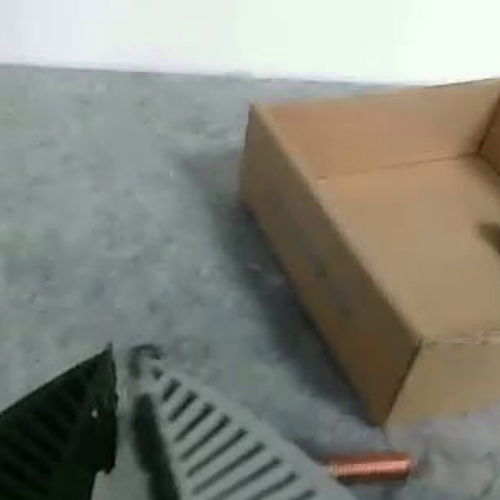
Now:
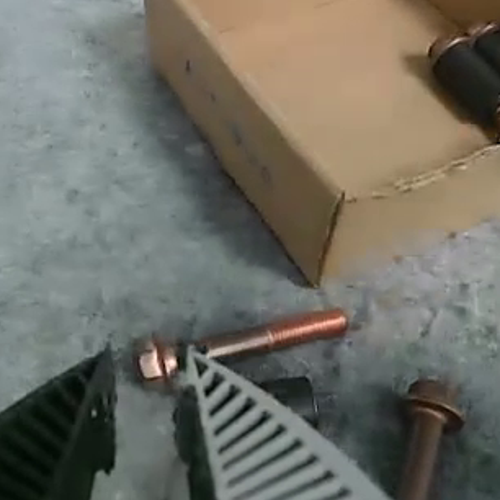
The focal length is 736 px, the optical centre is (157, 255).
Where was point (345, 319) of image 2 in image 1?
[409, 464]
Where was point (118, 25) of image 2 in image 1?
[212, 157]
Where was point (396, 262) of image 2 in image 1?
[462, 416]
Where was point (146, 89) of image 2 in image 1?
[232, 217]
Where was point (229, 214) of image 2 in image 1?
[301, 345]
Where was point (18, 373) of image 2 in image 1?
hidden
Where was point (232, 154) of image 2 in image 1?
[311, 288]
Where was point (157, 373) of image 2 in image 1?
hidden
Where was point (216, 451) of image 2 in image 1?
on the gripper
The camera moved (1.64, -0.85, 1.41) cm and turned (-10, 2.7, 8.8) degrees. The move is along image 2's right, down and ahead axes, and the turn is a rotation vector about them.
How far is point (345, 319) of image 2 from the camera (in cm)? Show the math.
Match in image 1: (409, 464)
Lens distortion: small
Corrected for the turn = (409, 464) rotated by (10, -2.7, -8.8) degrees = (382, 293)
Parallax in x = 382 − 345 = 37 px
Pixels from centre = 382 − 157 = 225 px
Depth = (focal length × move right − pixels from centre × move ahead) / parallax = (736 × 1.64 − 225 × 1.41) / 37 = (1207.04 − 317.25) / 37 = 889.79 / 37 = 24.0 cm
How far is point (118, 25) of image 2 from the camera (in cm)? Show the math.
Match in image 1: (212, 157)
Lens distortion: small
Corrected for the turn = (212, 157) rotated by (10, -2.7, -8.8) degrees = (152, 18)
Parallax in x = 152 − 118 = 34 px
Pixels from centre = 152 − 157 = -5 px
Depth = (focal length × move right − pixels from centre × move ahead) / parallax = (736 × 1.64 − (-5) × 1.41) / 34 = (1207.04 − (-7.05)) / 34 = 1214.09 / 34 = 35.7 cm
